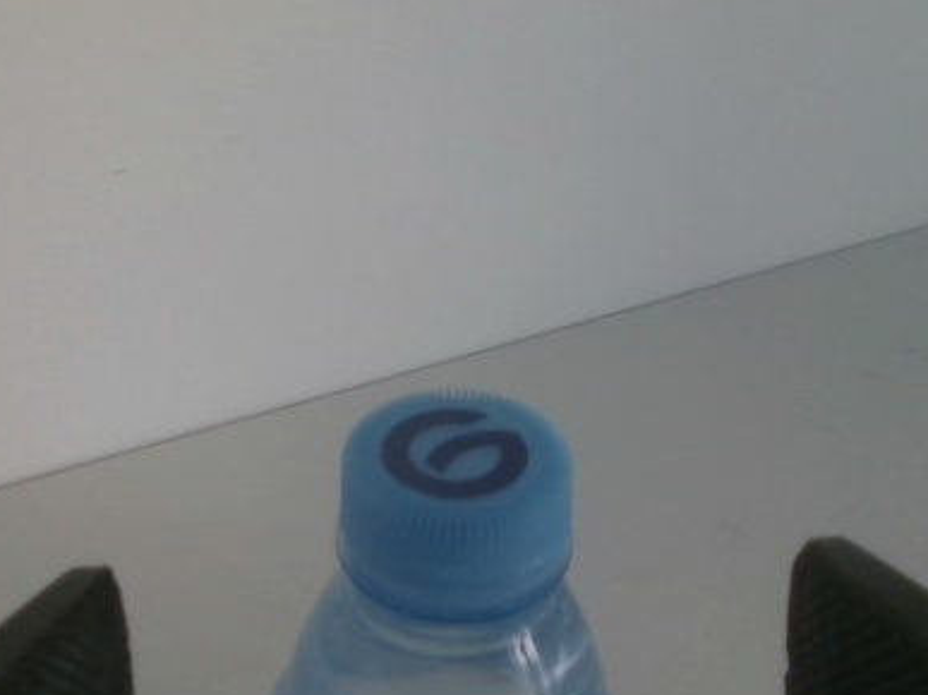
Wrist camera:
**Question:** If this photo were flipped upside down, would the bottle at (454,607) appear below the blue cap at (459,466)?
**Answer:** no

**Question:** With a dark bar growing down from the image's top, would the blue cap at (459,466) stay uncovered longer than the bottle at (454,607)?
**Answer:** no

